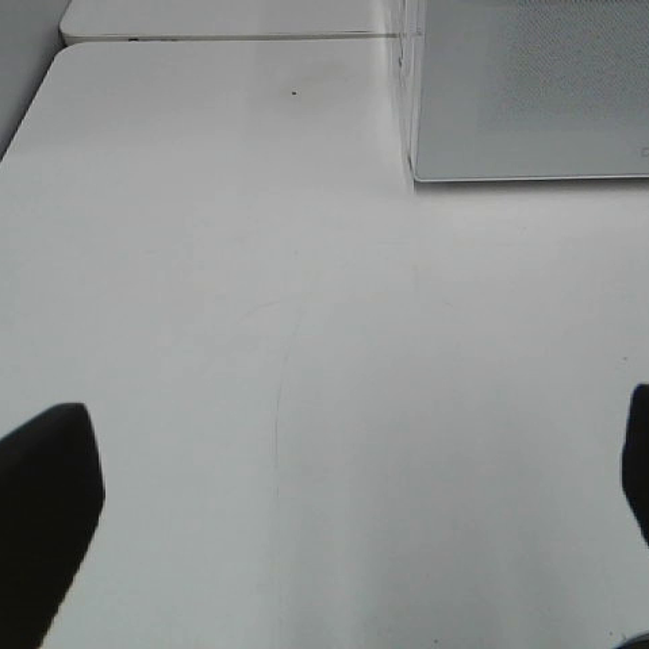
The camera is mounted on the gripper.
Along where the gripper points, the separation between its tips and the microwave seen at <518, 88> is 38.1 centimeters.
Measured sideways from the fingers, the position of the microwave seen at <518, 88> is 11.2 centimeters to the right.
